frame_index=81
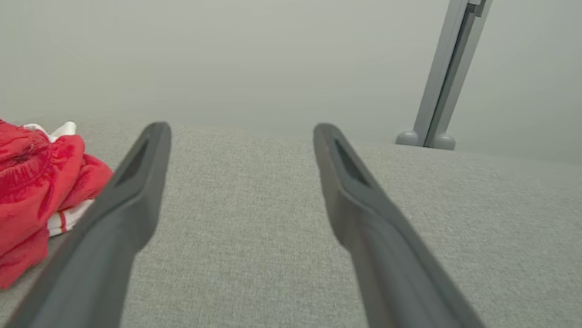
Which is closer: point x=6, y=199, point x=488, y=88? point x=6, y=199
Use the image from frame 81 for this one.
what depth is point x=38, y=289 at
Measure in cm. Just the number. 6.0
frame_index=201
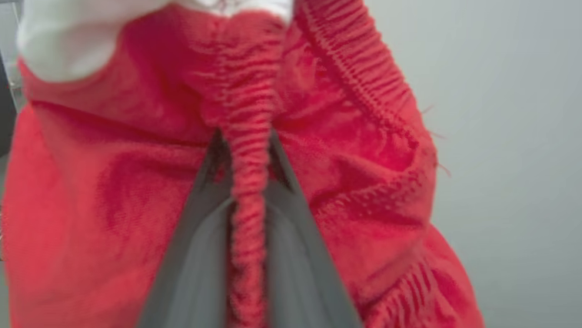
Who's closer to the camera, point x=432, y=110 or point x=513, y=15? point x=513, y=15
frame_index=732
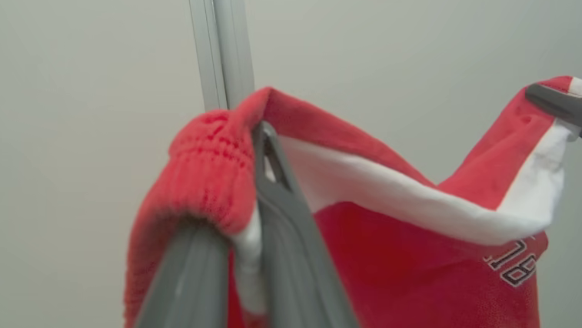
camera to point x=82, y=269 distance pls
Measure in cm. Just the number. 36.1
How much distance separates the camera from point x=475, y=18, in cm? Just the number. 61.3
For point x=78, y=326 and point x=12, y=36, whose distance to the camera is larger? point x=78, y=326
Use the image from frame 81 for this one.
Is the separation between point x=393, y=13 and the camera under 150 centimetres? Yes
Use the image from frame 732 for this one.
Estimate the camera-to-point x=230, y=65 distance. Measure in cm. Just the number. 41.9
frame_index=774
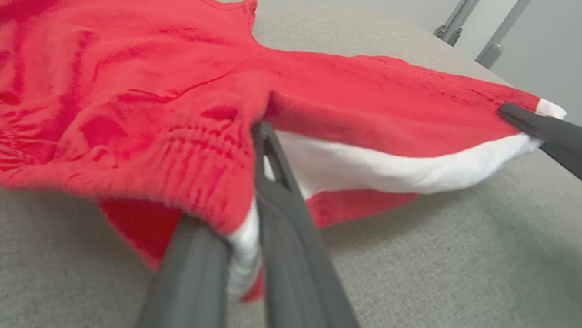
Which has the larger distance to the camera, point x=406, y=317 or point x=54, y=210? point x=406, y=317
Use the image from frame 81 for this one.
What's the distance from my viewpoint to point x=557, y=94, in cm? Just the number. 69.7
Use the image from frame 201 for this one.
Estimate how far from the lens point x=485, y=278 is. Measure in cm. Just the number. 60.9
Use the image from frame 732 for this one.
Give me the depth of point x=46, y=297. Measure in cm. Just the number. 34.8
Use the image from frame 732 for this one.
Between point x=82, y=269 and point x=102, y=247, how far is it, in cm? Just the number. 2.6
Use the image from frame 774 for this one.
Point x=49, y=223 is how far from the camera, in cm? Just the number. 15.1
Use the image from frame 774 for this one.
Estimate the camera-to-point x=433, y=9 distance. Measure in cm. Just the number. 116.4
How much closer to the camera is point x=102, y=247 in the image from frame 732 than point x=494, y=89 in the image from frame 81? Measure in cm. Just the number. 32.9
